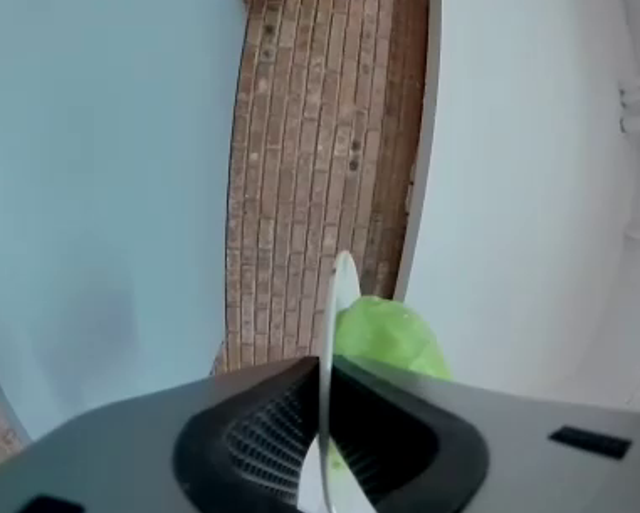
**Question:** Find the depth of pixel (194,96).
A) 17.1 inches B) 9.3 inches
**Answer:** A) 17.1 inches

**Question:** Tell me how far into the scene pixel (336,367) sits, measured from the camera.
A) 0.9 inches B) 1.9 inches C) 0.4 inches D) 3.9 inches
**Answer:** D) 3.9 inches

**Question:** How far is pixel (197,162) from pixel (383,217)?
A) 13.0 inches B) 26.1 inches C) 18.5 inches D) 37.0 inches
**Answer:** B) 26.1 inches

